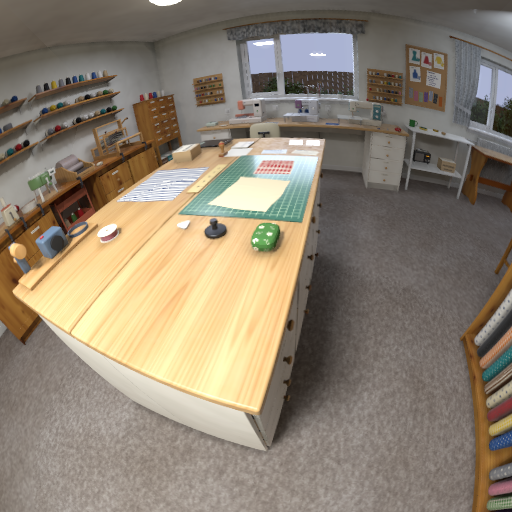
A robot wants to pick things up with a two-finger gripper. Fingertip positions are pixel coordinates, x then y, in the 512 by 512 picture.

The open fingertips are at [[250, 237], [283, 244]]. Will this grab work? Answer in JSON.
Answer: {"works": true}

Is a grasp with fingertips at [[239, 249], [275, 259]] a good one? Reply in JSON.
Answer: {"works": false, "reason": "slips"}

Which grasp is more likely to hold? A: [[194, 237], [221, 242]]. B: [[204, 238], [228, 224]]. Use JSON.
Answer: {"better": "B", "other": "misses"}

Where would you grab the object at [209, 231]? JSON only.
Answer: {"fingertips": [[200, 233], [230, 227]]}

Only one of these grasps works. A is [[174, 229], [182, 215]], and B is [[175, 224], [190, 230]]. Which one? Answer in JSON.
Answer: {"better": "B", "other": "slips"}

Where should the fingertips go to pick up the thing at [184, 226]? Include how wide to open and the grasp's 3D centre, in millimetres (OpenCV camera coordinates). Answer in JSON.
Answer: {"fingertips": [[177, 222], [193, 229]], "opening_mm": 78, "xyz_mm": [-200, -85, 675]}

